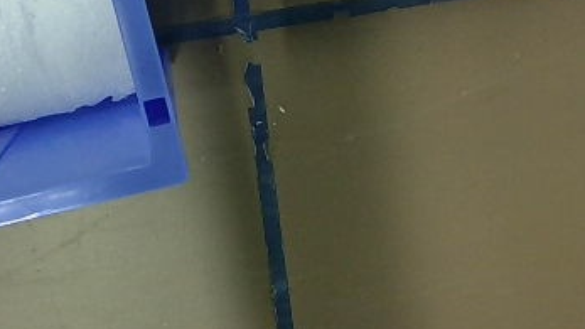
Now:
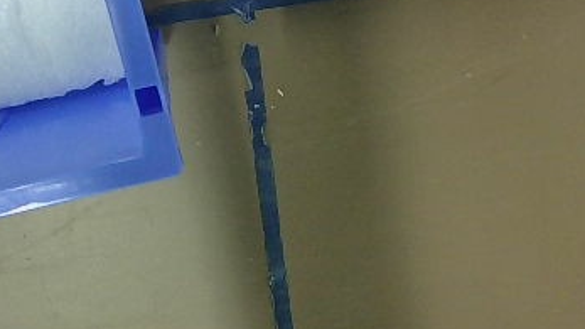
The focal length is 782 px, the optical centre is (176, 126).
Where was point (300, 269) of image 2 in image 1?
[302, 282]
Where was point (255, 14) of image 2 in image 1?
[257, 34]
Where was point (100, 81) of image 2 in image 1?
[108, 98]
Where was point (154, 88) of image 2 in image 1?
[162, 100]
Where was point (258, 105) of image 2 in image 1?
[261, 122]
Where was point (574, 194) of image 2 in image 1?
[568, 209]
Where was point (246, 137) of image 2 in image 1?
[250, 153]
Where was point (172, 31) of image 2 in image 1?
[178, 50]
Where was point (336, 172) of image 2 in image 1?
[336, 187]
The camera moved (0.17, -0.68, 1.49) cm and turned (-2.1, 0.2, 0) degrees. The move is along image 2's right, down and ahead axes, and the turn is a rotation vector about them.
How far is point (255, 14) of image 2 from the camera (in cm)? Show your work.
Same point in image 1: (257, 34)
Lens distortion: small
Corrected for the turn = (257, 34) rotated by (2.1, -0.2, 0) degrees = (255, 5)
Disparity in y = 5 - 14 = -9 px, too small to triangulate
Depth: about 40.1 cm
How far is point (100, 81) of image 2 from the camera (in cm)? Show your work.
Same point in image 1: (108, 98)
Lens distortion: small
Corrected for the turn = (108, 98) rotated by (2.1, -0.2, 0) degrees = (105, 69)
Disparity in y = 69 - 81 = -12 px
Pixels from centre = 69 - 126 = -57 px
Depth = (focal length * move down - pixels from centre * move ahead) / disparity = (782 * (-0.68) - (-57) * 1.49) / (-12) = (-531.76 - (-84.93)) / (-12) = -446.83 / (-12) = 37.2 cm
